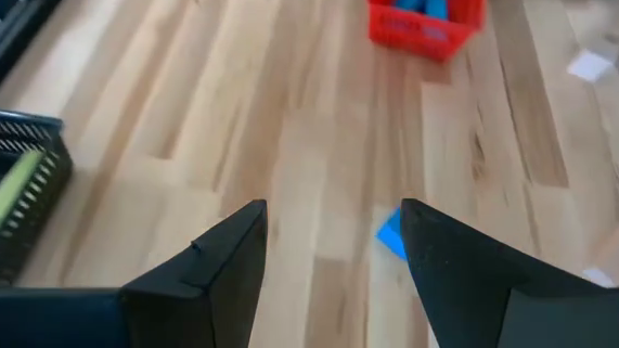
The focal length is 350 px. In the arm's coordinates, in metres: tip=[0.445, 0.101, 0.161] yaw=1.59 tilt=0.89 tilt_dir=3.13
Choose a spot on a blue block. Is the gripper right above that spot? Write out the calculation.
Blue block: at (389, 230)
Spot straight below the gripper: (313, 303)
Error right in the image ≈ 0.055 m
Error up in the image ≈ 0.047 m
Image right, in the arm's axes = (cos(yaw), sin(yaw)) = (cos(1.59), sin(1.59)) = (-0.019, 1.000)
Image up, in the arm's axes = (-sin(yaw), cos(yaw)) = (-1.000, -0.019)
Move = error right × image right + error up × image up = 0.055 × (-0.019, 1.000) + 0.047 × (-1.000, -0.019) = (-0.048, 0.054) m
New position = tip + move = (0.445, 0.101) + (-0.048, 0.054) = (0.397, 0.155) m
Distance to move = √((-0.048)² + 0.054²) = 0.072 m
Lined up (within 0.02 m)? 0.072 ≥ 0.02, so no
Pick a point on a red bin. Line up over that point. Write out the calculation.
Red bin: at (421, 34)
Spot straight below the gripper: (313, 303)
Error right in the image ≈ 0.110 m
Error up in the image ≈ 0.250 m
Image right, in the arm's axes = (cos(yaw), sin(yaw)) = (cos(1.59), sin(1.59)) = (-0.019, 1.000)
Image up, in the arm's axes = (-sin(yaw), cos(yaw)) = (-1.000, -0.019)
Move = error right × image right + error up × image up = 0.110 × (-0.019, 1.000) + 0.250 × (-1.000, -0.019) = (-0.252, 0.105) m
New position = tip + move = (0.445, 0.101) + (-0.252, 0.105) = (0.193, 0.206) m
Distance to move = √((-0.252)² + 0.105²) = 0.273 m
Lined up before the move (within 0.02 m)? 0.273 ≥ 0.02, so no
